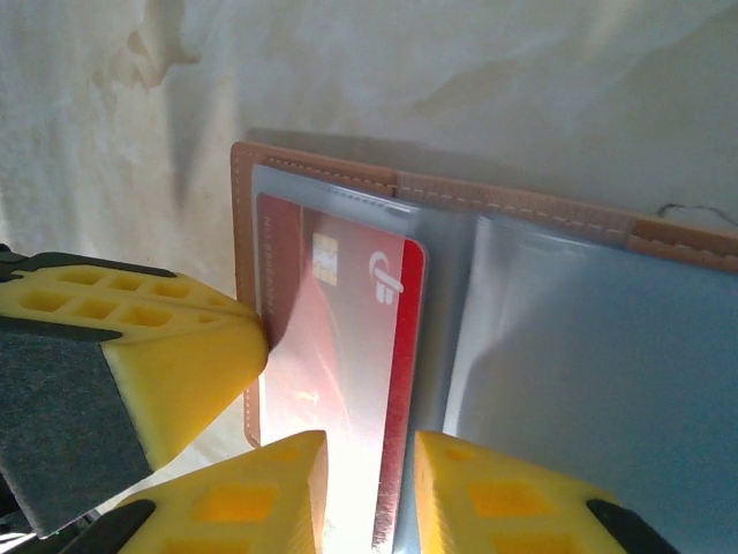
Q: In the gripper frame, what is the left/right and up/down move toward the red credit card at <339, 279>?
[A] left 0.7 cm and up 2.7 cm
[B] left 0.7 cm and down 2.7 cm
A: A
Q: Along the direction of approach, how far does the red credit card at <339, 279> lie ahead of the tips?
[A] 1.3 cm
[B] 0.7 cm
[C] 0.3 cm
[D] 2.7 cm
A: D
